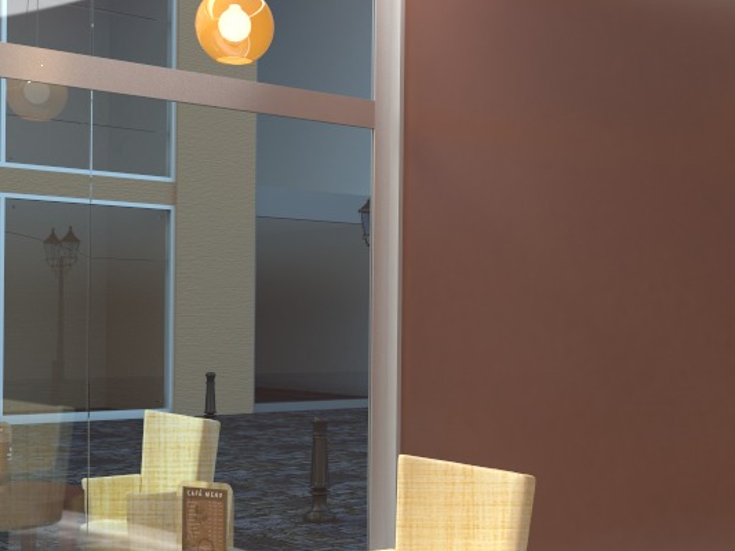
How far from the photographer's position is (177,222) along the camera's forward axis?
18.5 ft

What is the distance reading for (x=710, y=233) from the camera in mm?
4747

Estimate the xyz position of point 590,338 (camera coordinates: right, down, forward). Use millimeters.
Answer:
(971, 273, 5263)

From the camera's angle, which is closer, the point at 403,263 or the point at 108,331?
the point at 108,331

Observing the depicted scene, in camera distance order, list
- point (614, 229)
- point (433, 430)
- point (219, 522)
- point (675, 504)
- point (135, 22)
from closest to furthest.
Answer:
1. point (219, 522)
2. point (675, 504)
3. point (614, 229)
4. point (135, 22)
5. point (433, 430)

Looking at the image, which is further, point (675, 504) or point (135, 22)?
point (135, 22)

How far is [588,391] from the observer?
527cm

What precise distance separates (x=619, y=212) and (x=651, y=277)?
0.33 metres

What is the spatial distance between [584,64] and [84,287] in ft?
7.81

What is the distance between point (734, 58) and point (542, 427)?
1836 mm

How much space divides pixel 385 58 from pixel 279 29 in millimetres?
650

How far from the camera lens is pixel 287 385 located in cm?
599

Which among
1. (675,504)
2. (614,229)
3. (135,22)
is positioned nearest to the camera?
(675,504)

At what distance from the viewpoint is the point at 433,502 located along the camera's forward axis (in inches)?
174

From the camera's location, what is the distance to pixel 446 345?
6.04 meters

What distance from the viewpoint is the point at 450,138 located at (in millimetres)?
6065

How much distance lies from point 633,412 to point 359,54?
7.90ft

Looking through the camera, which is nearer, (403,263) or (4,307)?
(4,307)

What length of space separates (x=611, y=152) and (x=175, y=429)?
2315 millimetres

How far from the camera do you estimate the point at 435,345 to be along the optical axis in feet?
20.0

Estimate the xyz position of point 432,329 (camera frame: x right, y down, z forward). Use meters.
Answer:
(0.33, 0.27, 6.13)

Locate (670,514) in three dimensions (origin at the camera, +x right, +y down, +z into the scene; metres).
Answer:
(1.23, 0.97, 4.86)

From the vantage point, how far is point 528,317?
5.58m
